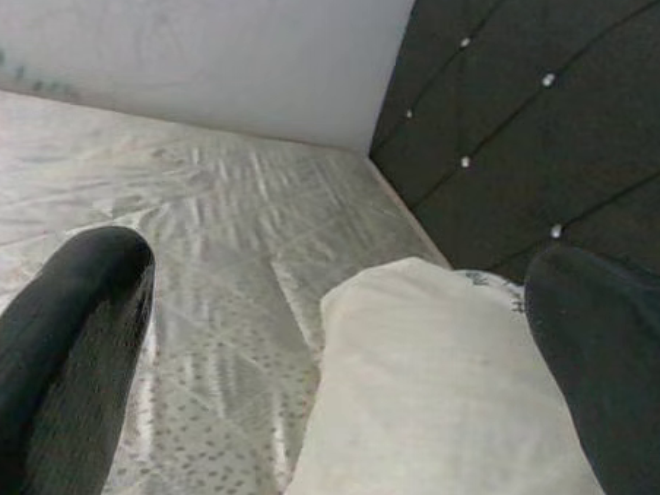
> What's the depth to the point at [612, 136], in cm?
71 cm
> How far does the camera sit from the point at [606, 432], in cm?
8 cm
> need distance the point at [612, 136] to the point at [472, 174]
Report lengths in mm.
277 mm
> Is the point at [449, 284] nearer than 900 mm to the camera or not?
yes
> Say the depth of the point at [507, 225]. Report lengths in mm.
870 mm
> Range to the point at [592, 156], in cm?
73 cm
